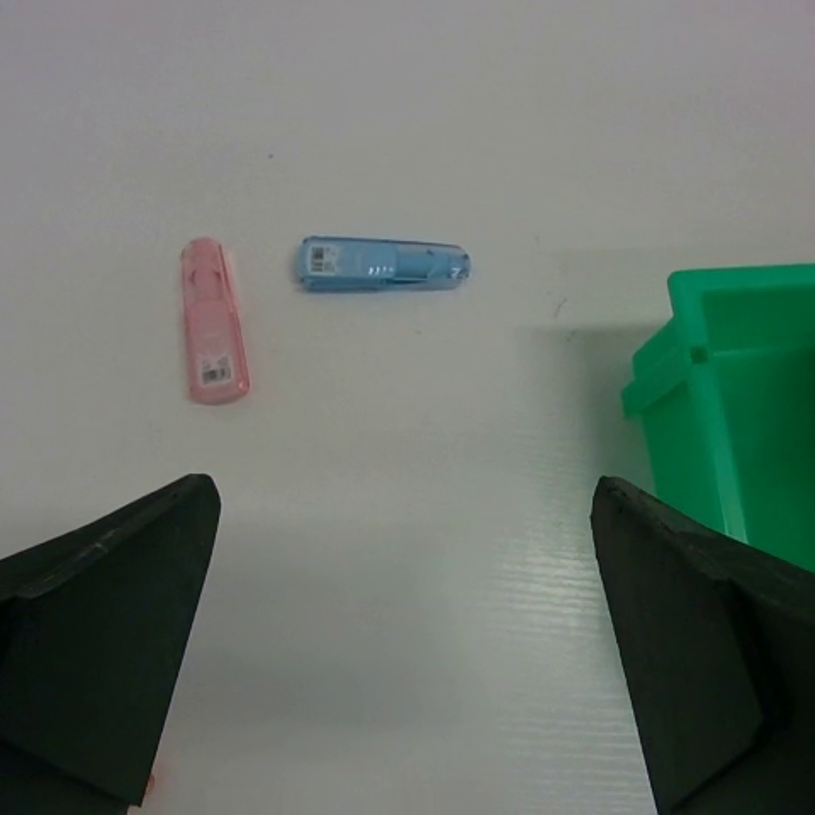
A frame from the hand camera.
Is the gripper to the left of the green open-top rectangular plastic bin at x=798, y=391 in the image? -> Yes.
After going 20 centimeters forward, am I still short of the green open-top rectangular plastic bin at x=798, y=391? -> No.
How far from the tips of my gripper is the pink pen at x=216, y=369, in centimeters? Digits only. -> 18.5
